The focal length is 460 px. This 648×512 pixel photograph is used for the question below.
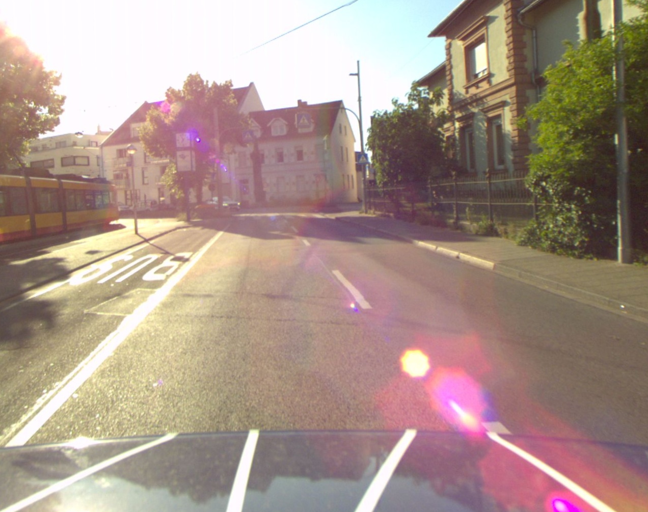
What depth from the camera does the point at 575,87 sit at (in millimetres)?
8865

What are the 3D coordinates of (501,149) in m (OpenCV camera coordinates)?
(6.76, -4.32, 19.20)

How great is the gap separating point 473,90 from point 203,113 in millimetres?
21796

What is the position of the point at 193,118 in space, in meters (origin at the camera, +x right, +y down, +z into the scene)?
(-10.26, -10.61, 33.71)

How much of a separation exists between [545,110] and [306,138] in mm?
48187

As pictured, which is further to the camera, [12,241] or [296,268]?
[12,241]

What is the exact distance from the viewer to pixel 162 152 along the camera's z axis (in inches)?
1544

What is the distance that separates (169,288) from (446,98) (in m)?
20.5

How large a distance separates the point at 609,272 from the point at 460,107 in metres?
14.1

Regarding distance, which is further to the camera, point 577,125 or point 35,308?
point 577,125

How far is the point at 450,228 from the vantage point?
15455mm

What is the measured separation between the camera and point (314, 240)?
51.6ft

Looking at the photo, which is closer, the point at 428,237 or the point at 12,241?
the point at 428,237

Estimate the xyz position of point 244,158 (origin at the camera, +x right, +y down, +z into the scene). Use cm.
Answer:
(-1082, -1272, 5861)

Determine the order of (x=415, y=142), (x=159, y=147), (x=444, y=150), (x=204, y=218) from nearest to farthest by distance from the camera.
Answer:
(x=415, y=142) → (x=444, y=150) → (x=204, y=218) → (x=159, y=147)

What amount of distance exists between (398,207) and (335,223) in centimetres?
365

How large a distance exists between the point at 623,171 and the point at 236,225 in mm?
17879

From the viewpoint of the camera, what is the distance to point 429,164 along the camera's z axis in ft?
68.9

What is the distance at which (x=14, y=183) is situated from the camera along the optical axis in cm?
1767

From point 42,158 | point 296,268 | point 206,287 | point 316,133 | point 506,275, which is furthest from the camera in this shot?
point 42,158

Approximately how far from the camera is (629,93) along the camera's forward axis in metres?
8.21

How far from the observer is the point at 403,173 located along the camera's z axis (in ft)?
69.7

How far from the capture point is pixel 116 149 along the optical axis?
63.7 metres
